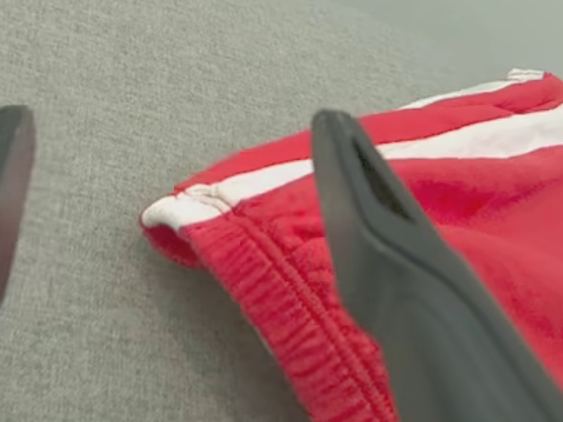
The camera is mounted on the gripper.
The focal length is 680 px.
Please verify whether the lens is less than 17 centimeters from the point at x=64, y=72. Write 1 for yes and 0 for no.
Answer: 0
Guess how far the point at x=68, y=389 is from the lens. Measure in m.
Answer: 0.176 meters.
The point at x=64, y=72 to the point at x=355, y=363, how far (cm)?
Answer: It's about 15.1 centimeters.
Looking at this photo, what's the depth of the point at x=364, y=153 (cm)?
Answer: Estimated at 10.3 centimeters.
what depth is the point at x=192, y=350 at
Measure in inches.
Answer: Close to 7.9 inches.
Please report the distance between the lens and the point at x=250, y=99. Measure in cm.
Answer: 29.1 centimeters, roughly.
